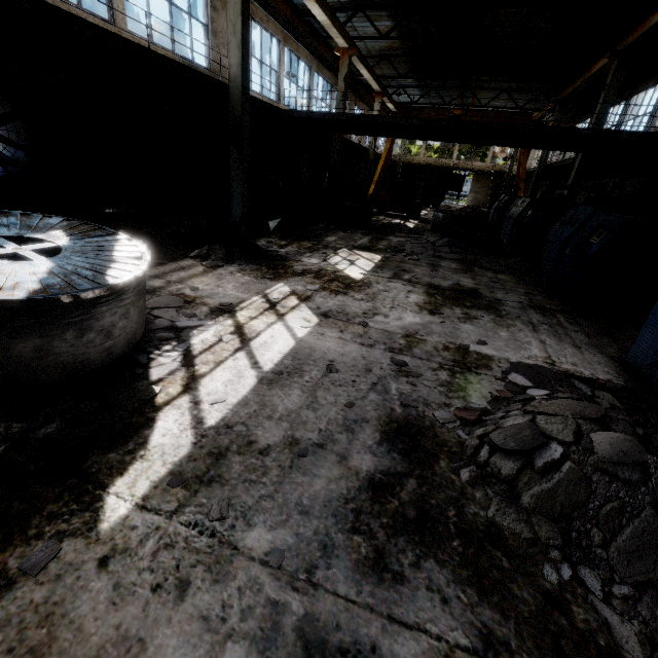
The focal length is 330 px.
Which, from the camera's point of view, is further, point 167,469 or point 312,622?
point 167,469

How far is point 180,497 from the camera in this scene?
2080 millimetres

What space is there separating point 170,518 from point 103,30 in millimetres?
9056

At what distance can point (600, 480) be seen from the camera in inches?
86.0

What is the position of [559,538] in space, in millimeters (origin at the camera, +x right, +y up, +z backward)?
(1447, -1312, -2062)

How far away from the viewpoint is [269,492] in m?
2.17

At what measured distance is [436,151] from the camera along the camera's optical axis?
2196 inches

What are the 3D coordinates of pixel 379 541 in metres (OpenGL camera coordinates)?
(0.30, -1.26, -1.96)

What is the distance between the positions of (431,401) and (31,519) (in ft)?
10.1

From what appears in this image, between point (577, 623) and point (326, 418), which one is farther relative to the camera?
point (326, 418)

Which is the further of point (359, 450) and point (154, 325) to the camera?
point (154, 325)

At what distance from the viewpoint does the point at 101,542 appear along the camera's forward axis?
1796 mm

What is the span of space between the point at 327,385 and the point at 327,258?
543 centimetres

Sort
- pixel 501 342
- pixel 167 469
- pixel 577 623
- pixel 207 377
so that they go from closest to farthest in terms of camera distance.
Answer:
pixel 577 623 → pixel 167 469 → pixel 207 377 → pixel 501 342

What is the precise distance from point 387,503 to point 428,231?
47.1ft

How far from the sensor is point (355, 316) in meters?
5.05

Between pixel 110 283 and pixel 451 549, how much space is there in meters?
3.27

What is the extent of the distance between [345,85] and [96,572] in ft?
70.5

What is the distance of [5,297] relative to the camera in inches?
91.7

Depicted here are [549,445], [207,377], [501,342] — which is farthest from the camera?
[501,342]

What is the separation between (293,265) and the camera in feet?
24.0

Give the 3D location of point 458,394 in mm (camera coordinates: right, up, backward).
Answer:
(1345, -681, -3430)

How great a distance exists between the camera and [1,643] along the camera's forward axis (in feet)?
4.59
